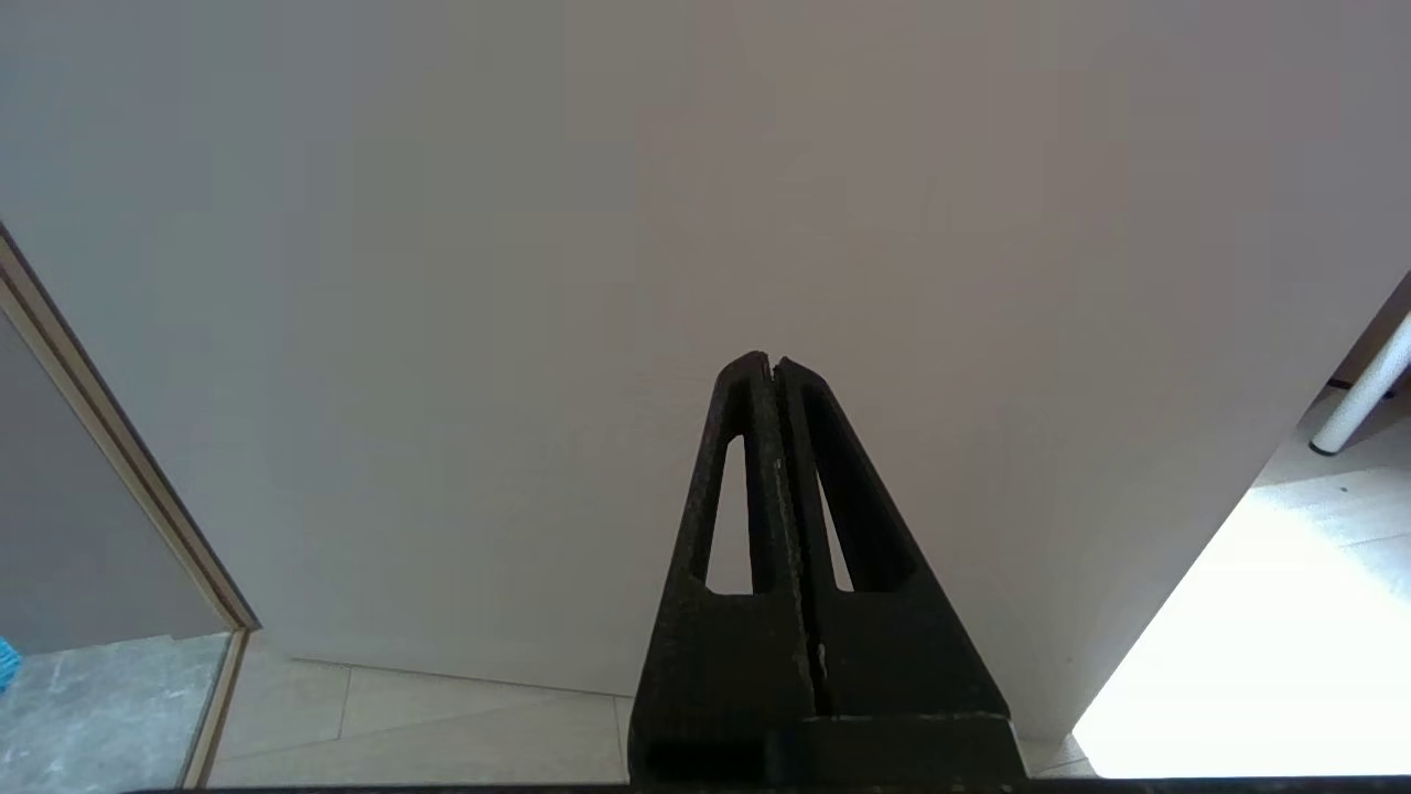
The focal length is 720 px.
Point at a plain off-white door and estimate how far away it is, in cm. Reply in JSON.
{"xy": [706, 222], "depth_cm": 45.8}
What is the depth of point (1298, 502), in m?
1.13
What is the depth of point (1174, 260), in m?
0.44
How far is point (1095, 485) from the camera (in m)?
0.57
